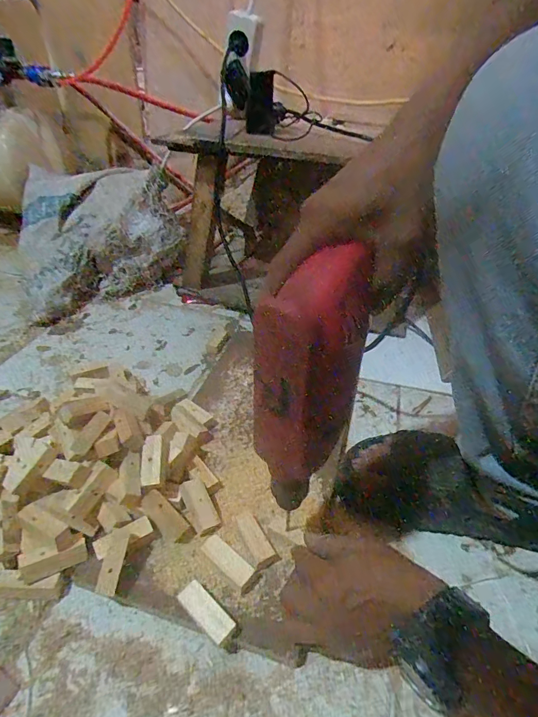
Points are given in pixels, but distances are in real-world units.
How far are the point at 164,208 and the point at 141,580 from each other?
0.642 metres

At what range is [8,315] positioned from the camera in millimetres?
686

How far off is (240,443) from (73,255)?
1.595 ft

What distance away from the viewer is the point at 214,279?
855 millimetres

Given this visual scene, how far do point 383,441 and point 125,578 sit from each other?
31.3cm

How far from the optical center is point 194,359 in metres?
0.644

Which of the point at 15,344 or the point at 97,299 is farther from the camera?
the point at 97,299

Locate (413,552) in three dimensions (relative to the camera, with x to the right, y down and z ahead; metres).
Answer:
(0.152, 0.204, 0.417)

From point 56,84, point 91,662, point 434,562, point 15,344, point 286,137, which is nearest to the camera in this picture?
point 91,662

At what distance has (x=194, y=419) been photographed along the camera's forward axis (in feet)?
1.606

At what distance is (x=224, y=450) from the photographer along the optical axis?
18.93 inches

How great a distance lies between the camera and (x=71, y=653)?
12.72 inches

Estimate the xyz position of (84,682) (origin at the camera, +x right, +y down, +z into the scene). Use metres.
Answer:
(-0.144, 0.253, 0.309)

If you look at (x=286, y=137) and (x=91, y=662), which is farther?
(x=286, y=137)

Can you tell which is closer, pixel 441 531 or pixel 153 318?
pixel 441 531

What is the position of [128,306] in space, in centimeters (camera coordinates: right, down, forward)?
(-26.7, -10.0, 75.5)

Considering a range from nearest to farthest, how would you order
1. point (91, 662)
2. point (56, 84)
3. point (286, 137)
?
point (91, 662)
point (286, 137)
point (56, 84)

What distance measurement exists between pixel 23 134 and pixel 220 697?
1.156 meters

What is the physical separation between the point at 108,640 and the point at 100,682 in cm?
2.8

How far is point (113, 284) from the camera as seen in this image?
2.486ft

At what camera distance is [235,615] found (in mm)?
340

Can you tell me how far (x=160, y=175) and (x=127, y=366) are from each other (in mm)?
384

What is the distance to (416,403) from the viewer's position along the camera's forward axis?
59.5 cm
